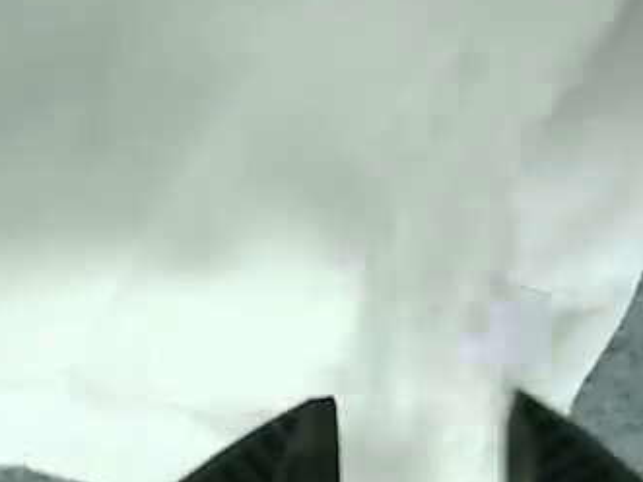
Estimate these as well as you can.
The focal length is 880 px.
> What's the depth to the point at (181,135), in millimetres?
~151 mm
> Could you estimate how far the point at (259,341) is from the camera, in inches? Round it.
~7 in
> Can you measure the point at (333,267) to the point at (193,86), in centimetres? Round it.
~4 cm
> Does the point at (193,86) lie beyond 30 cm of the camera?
No
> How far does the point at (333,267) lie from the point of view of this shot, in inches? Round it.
~6 in
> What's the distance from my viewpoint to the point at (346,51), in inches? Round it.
~6 in
